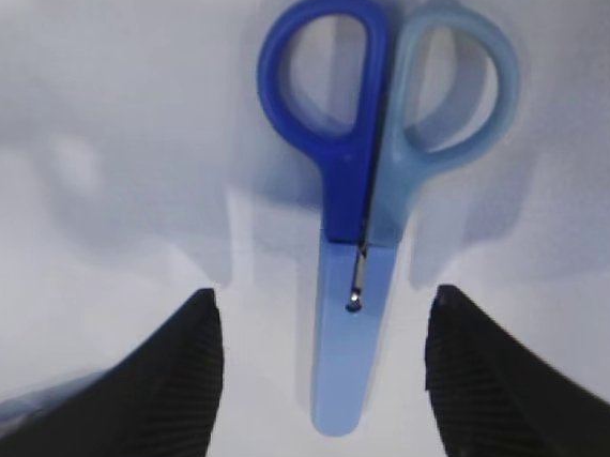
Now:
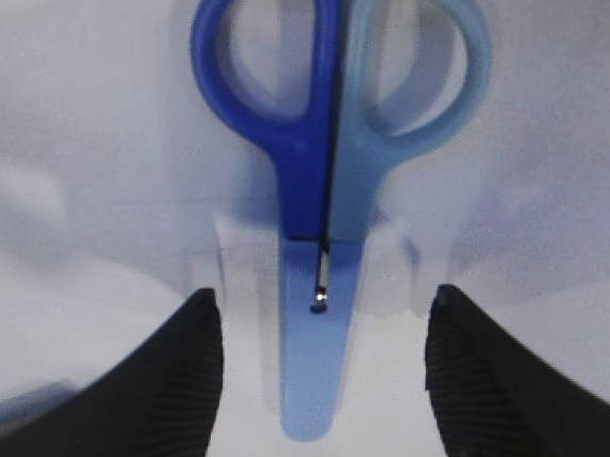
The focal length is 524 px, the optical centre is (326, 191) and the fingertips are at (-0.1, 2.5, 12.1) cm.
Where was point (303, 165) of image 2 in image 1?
[346, 176]
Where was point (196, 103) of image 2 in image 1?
[257, 118]
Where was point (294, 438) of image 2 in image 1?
[324, 433]
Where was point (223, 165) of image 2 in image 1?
[276, 172]
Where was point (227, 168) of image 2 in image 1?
[279, 174]
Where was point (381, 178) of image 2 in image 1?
[416, 190]
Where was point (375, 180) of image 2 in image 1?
[410, 191]
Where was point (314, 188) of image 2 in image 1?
[356, 196]
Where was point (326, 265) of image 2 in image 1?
[363, 267]
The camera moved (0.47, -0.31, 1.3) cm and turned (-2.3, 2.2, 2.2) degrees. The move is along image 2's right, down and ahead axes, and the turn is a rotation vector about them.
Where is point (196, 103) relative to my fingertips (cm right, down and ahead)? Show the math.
Match in image 1: (257, 118)
Lens distortion: small
With the camera's turn undone = (257, 118) rotated by (2.3, -2.2, -2.2) degrees = (233, 99)
Shift in x = 233 - 196 = 37 px
Pixels from centre = 233 - 326 = -93 px
Depth = (focal length * move right - pixels from centre * move ahead) / shift = (524 * 0.47 - (-93) * 1.3) / 37 = (246.28 - (-120.9)) / 37 = 367.18 / 37 = 9.9 cm
Right of the camera = (x - centre x) * depth / focal length = (196 - 326) * 9.9 / 524 = -2.5 cm
Down from the camera = (y - centre y) * depth / focal length = (103 - 191) * 9.9 / 524 = -1.7 cm
Offset = (right, down, depth) - fingertips = (-2.5, -1.7, 9.9) - (-0.1, 2.5, 12.1) = (-2.4, -4.2, -2.2) cm
Would closing now pinch that exact spot? no
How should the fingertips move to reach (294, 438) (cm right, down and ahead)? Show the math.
Match in image 1: (324, 433)
Lens distortion: small
With the camera's turn undone = (324, 433) rotated by (2.3, -2.2, -2.2) degrees = (313, 408)
Shift in y = 408 - 438 = -30 px
Pixels from centre = 408 - 191 = 217 px
Depth = (focal length * move down - pixels from centre * move ahead) / shift = (524 * (-0.31) - 217 * 1.3) / (-30) = (-162.44 - 282.1) / (-30) = -444.54 / (-30) = 14.8 cm
Right of the camera = (x - centre x) * depth / focal length = (294 - 326) * 14.8 / 524 = -0.9 cm
Down from the camera = (y - centre y) * depth / focal length = (438 - 191) * 14.8 / 524 = 7.0 cm
Offset = (right, down, depth) - fingertips = (-0.9, 7.0, 14.8) - (-0.1, 2.5, 12.1) = (-0.8, 4.5, 2.7) cm
Would closing now pinch that exact spot? no
